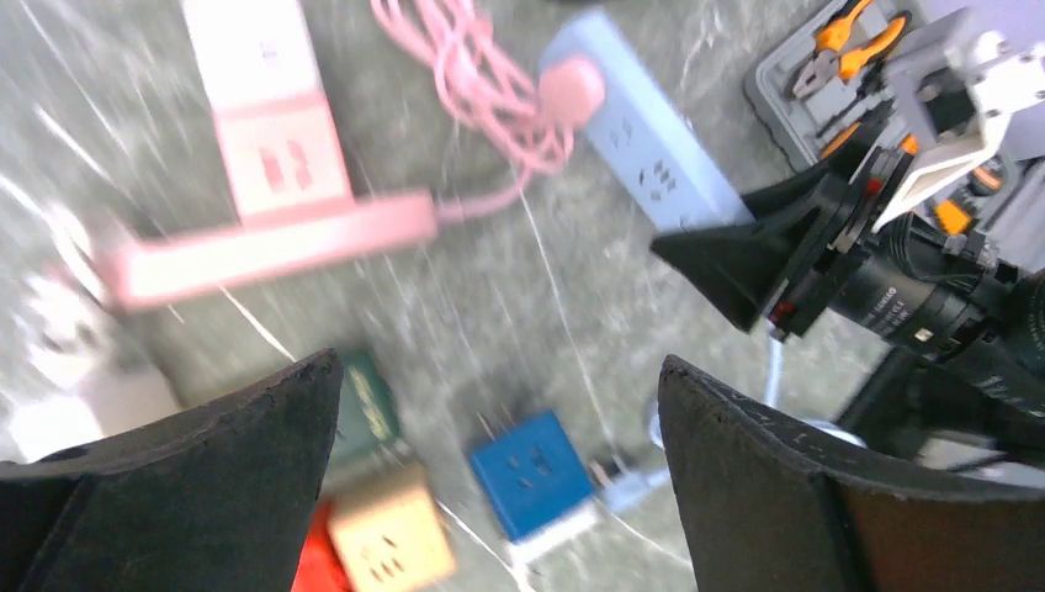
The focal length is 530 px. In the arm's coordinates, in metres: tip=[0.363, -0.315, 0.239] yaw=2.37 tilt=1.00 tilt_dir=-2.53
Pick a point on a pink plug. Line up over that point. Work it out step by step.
Pink plug: at (571, 86)
Spot straight below the gripper: (420, 351)
Offset right in the image ≈ 0.067 m
Offset up in the image ≈ 0.148 m
Image right, in the arm's axes = (cos(yaw), sin(yaw)) = (cos(2.37), sin(2.37)) = (-0.717, 0.697)
Image up, in the arm's axes = (-sin(yaw), cos(yaw)) = (-0.697, -0.717)
Move = offset right * image right + offset up * image up = 0.067 * (-0.717, 0.697) + 0.148 * (-0.697, -0.717) = (-0.151, -0.059) m
Target = tip + move = (0.363, -0.315) + (-0.151, -0.059) = (0.212, -0.374) m
Length of the move = sqrt((-0.151)^2 + (-0.059)^2) = 0.162 m
Lined up to begin with (within 0.02 m)? 0.162 >= 0.02, so no
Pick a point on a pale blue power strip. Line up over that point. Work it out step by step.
Pale blue power strip: at (640, 135)
Spot straight below the gripper: (420, 351)
Offset right in the image ≈ 0.107 m
Offset up in the image ≈ 0.124 m
Image right, in the arm's axes = (cos(yaw), sin(yaw)) = (cos(2.37), sin(2.37)) = (-0.717, 0.697)
Image up, in the arm's axes = (-sin(yaw), cos(yaw)) = (-0.697, -0.717)
Move = offset right * image right + offset up * image up = 0.107 * (-0.717, 0.697) + 0.124 * (-0.697, -0.717) = (-0.163, -0.014) m
Target = tip + move = (0.363, -0.315) + (-0.163, -0.014) = (0.200, -0.329) m
Length of the move = sqrt((-0.163)^2 + (-0.014)^2) = 0.164 m
Lined up to begin with (within 0.02 m)? 0.164 >= 0.02, so no
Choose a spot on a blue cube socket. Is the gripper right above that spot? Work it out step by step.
Blue cube socket: at (528, 468)
Spot straight below the gripper: (420, 351)
Offset right in the image ≈ 0.058 m
Offset up in the image ≈ -0.067 m
Image right, in the arm's axes = (cos(yaw), sin(yaw)) = (cos(2.37), sin(2.37)) = (-0.717, 0.697)
Image up, in the arm's axes = (-sin(yaw), cos(yaw)) = (-0.697, -0.717)
Move = offset right * image right + offset up * image up = 0.058 * (-0.717, 0.697) + (-0.067) * (-0.697, -0.717) = (0.005, 0.088) m
Target = tip + move = (0.363, -0.315) + (0.005, 0.088) = (0.368, -0.227) m
Length of the move = sqrt(0.005^2 + 0.088^2) = 0.088 m
Lined up (within 0.02 m)? 0.088 >= 0.02, so no
